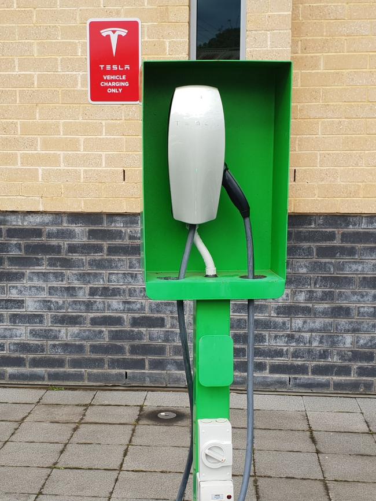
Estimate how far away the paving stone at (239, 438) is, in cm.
388.9
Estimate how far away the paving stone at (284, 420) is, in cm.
419.5
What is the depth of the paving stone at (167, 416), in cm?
421.5
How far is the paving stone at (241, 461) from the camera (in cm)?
357.0
